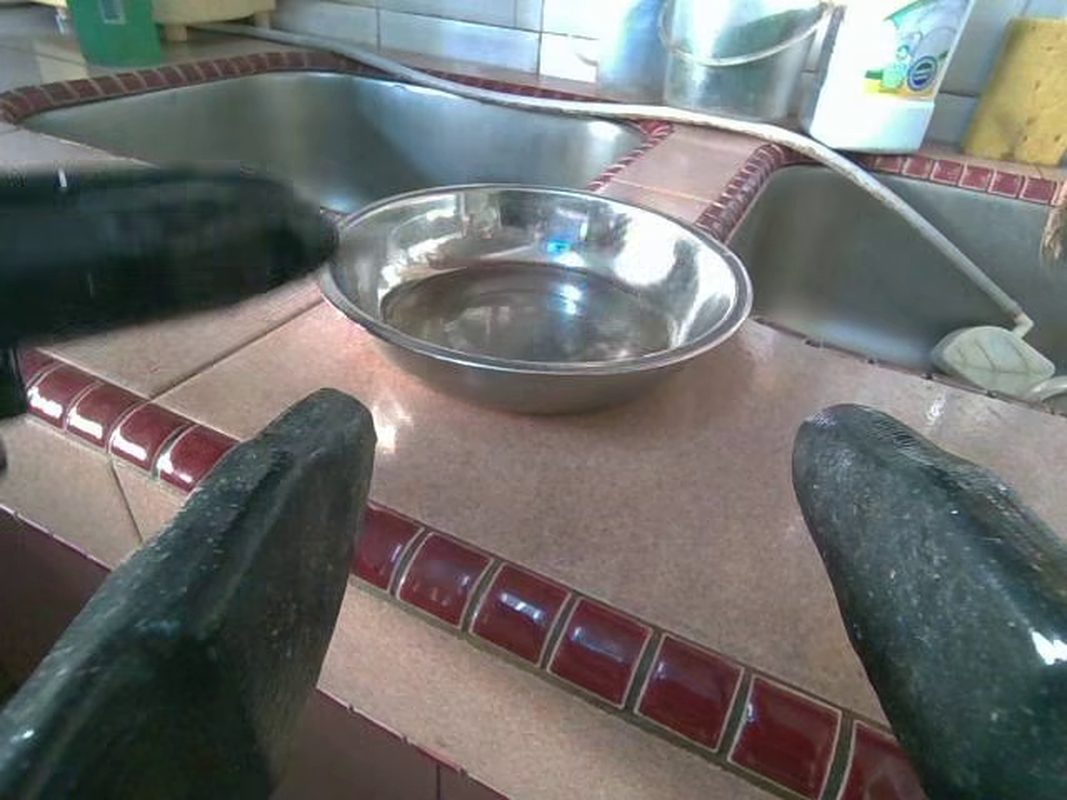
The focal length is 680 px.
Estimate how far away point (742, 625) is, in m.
0.15
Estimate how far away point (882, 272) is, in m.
0.52
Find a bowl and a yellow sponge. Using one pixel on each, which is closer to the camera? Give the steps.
Bowl: pixel (524, 299), depth ≈ 26.4 cm
Yellow sponge: pixel (1021, 117), depth ≈ 48.6 cm
Comparison: 26.4 < 48.6
Closer: bowl
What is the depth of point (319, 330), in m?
0.24
